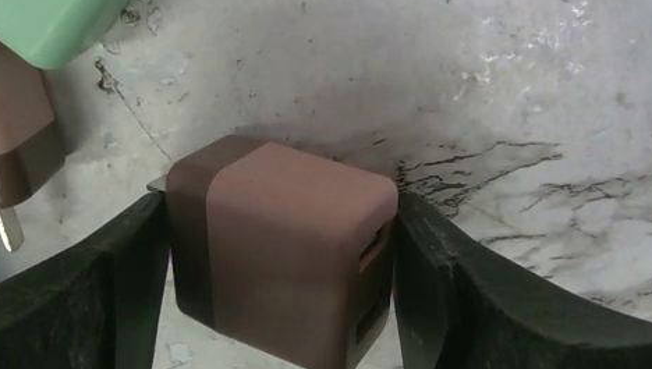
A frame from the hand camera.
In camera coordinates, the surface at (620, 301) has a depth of 166 mm.
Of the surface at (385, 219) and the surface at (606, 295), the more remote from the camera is the surface at (606, 295).
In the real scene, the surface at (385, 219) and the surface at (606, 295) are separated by 80 mm, point to point.
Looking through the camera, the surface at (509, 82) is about 140 mm away.
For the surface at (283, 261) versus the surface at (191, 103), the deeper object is the surface at (191, 103).
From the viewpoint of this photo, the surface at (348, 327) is 121 mm away.
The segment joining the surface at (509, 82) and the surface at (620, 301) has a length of 71 mm.
